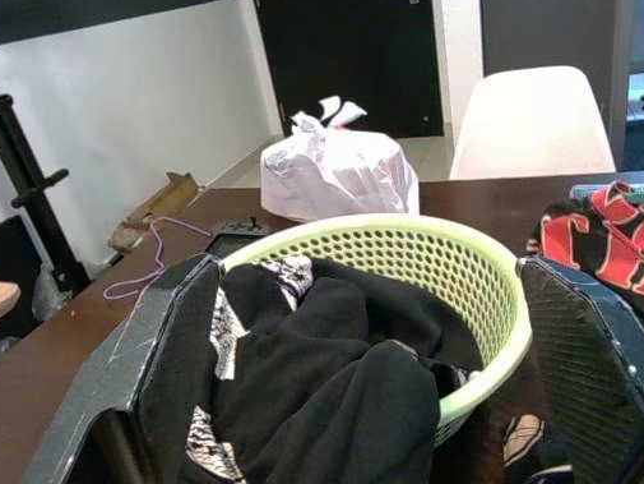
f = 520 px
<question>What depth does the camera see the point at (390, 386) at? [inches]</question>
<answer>11.0 inches</answer>
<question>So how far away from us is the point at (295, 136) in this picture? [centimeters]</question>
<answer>73.5 centimeters</answer>
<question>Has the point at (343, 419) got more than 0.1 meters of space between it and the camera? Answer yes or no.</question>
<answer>Yes</answer>
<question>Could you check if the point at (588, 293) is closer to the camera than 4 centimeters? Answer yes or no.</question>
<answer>No</answer>
